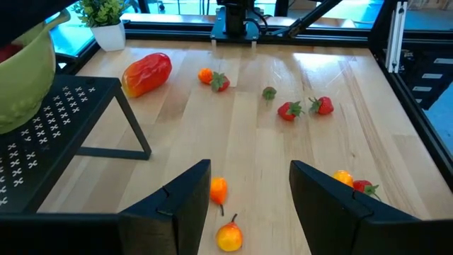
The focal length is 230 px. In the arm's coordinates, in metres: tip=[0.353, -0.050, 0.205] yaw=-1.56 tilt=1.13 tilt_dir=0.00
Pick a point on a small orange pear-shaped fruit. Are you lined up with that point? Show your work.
Small orange pear-shaped fruit: pixel (228, 236)
Spot straight below the gripper: below the picture
Gap right in the picture ≈ -0.009 m
Gap up in the picture ≈ 0.035 m
Picture right, in the arm's axes = (cos(yaw), sin(yaw)) = (cos(-1.56), sin(-1.56)) = (0.011, -1.000)
Picture up, in the arm's axes = (-sin(yaw), cos(yaw)) = (1.000, 0.011)
Move = gap right * picture right + gap up * picture up = -0.009 * (0.011, -1.000) + 0.035 * (1.000, 0.011) = (0.035, 0.009) m
Goal = tip + move = (0.353, -0.050) + (0.035, 0.009) = (0.388, -0.041) m
Length of the move = sqrt(0.035^2 + 0.009^2) = 0.036 m
Lined up (within 0.02 m)? 0.036 >= 0.02, so no
